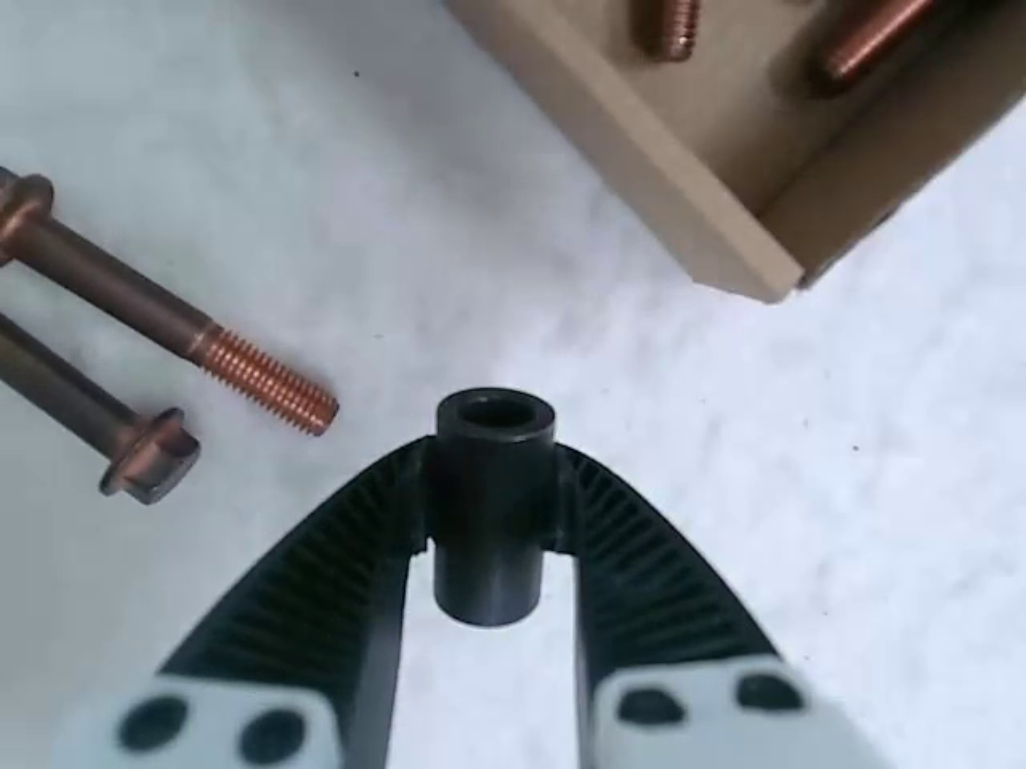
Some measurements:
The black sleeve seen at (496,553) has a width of 2.1 centimeters.
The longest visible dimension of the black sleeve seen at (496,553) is 4.0 centimeters.
